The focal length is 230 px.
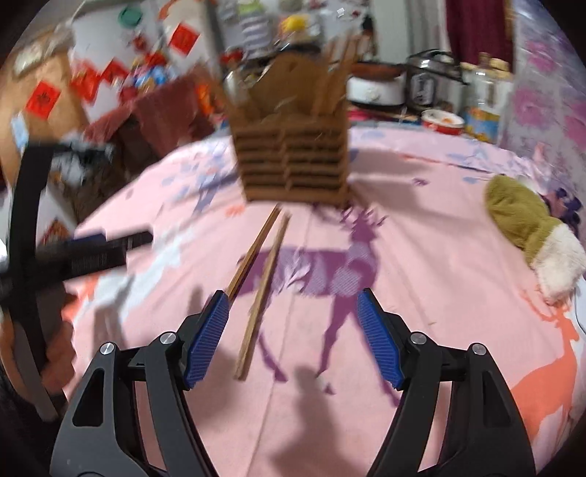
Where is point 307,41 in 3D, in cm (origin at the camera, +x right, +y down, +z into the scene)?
(2.0, -27.5, 23.4)

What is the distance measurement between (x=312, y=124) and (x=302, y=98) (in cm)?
6.7

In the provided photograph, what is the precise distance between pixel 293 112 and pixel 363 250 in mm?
181

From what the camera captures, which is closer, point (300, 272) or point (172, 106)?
point (300, 272)

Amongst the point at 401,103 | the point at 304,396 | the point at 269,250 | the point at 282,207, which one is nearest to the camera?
the point at 304,396

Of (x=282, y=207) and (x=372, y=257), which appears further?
(x=282, y=207)

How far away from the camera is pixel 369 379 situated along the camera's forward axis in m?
0.13

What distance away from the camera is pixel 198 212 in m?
0.31

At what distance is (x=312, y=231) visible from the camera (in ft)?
0.82

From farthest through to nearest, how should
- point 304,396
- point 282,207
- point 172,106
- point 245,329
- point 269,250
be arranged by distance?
point 172,106 > point 282,207 > point 269,250 > point 245,329 > point 304,396

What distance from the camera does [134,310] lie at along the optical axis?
0.613 feet

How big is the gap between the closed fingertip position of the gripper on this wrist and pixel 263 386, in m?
0.07

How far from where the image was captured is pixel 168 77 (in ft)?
4.50

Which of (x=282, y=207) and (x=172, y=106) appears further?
(x=172, y=106)

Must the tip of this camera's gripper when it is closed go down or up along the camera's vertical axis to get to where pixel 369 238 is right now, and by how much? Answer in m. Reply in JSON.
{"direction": "up", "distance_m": 0.033}

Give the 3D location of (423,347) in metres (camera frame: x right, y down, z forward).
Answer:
(0.048, 0.041, 0.065)

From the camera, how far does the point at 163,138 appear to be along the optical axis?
147.9 cm

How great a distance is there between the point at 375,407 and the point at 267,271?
0.503 ft

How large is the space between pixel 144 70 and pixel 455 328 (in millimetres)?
2107

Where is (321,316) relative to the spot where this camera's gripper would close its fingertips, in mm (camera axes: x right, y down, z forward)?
(21, 29, 42)

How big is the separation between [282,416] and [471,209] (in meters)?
0.33

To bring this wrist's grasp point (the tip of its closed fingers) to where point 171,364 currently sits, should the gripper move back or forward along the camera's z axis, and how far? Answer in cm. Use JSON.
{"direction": "back", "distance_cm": 6.9}

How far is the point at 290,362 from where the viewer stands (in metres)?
0.15

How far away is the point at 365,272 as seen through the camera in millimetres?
197

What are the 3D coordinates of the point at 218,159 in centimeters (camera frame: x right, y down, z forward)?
(-17.0, -17.0, 47.2)

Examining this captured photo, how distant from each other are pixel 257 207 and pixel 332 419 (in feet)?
0.85

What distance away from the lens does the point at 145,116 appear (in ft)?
4.02
